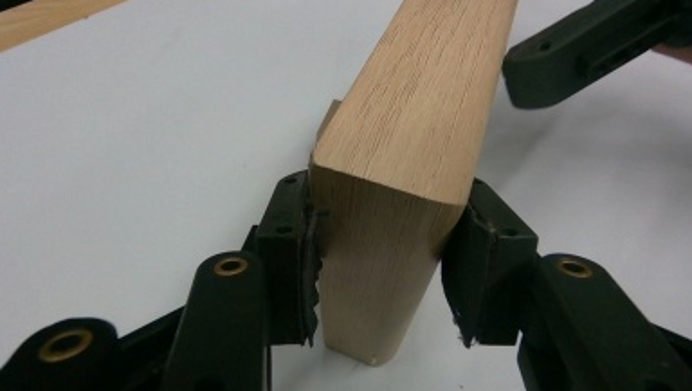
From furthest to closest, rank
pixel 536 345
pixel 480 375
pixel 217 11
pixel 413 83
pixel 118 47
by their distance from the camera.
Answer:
pixel 217 11, pixel 118 47, pixel 480 375, pixel 413 83, pixel 536 345

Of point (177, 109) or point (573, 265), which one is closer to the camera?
point (573, 265)

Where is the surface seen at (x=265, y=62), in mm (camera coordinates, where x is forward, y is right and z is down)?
(280, -58, -96)

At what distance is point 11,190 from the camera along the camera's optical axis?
0.208 meters

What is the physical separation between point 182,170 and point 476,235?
0.192 meters

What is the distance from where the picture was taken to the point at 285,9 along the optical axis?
32.0cm

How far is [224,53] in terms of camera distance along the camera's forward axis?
0.932 ft

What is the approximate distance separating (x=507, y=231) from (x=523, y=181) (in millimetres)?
180

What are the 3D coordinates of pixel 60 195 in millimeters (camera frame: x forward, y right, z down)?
(207, -154, 0)

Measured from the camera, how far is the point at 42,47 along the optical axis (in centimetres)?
27.8

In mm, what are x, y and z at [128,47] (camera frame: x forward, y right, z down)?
(283, -159, -108)

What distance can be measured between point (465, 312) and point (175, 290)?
0.149m

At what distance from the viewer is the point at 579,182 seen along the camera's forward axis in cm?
22.9

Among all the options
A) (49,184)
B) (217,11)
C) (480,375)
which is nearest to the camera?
(480,375)

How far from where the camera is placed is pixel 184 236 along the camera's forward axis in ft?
0.645

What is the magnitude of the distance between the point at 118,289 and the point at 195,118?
0.372 feet

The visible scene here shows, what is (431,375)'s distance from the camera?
0.165 m

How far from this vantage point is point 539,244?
0.204 metres

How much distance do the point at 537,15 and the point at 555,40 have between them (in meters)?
0.210

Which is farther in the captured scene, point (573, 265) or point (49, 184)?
point (49, 184)

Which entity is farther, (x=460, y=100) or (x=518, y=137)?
(x=518, y=137)

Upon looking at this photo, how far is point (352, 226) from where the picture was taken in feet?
0.249

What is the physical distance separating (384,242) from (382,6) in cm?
30.7
